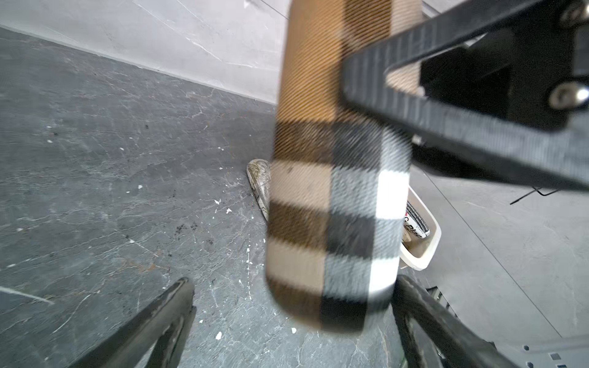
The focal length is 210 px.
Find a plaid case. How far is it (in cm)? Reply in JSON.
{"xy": [342, 156], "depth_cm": 7.3}
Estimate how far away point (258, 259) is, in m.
0.341
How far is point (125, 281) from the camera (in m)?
0.231
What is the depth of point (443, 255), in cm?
62.0
